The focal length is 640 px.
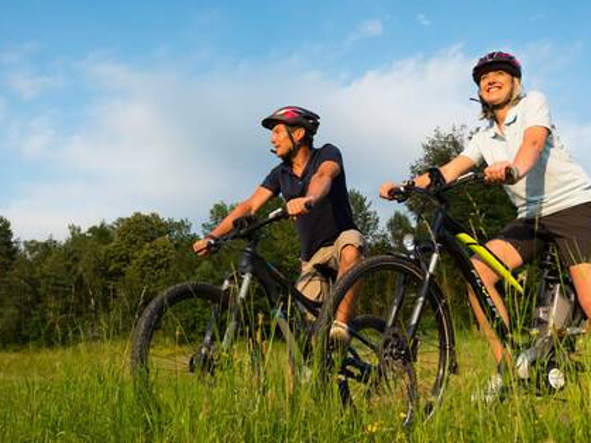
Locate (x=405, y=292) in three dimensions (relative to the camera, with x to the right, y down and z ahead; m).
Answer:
(0.65, 0.42, 3.78)

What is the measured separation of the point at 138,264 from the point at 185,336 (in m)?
64.8

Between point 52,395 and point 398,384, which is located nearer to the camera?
point 398,384

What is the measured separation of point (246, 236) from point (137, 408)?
1448mm

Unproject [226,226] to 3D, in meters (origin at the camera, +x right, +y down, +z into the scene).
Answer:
(-0.49, 0.04, 4.58)

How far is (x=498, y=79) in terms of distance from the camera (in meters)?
4.11

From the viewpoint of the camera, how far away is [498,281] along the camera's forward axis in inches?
158

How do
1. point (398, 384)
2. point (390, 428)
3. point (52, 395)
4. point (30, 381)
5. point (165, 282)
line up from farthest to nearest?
1. point (165, 282)
2. point (30, 381)
3. point (52, 395)
4. point (398, 384)
5. point (390, 428)

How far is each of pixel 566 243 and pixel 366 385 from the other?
1.46 meters

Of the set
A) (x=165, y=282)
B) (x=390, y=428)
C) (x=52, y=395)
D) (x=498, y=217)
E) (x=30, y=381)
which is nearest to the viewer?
(x=390, y=428)

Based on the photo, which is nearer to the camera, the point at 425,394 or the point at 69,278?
the point at 425,394

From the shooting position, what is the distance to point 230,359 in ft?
11.6

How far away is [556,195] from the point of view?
3857mm

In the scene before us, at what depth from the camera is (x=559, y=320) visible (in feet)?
13.2

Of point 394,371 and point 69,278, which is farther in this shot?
point 69,278

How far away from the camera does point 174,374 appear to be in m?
3.67

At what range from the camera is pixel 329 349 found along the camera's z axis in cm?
354

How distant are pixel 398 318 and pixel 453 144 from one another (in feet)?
133

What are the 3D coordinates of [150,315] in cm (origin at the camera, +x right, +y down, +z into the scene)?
(-88, 57, 392)

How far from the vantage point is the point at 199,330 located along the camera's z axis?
4.09 metres

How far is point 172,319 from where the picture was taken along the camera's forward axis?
13.0 feet

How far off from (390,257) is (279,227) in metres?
40.3

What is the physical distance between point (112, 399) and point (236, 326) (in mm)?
865
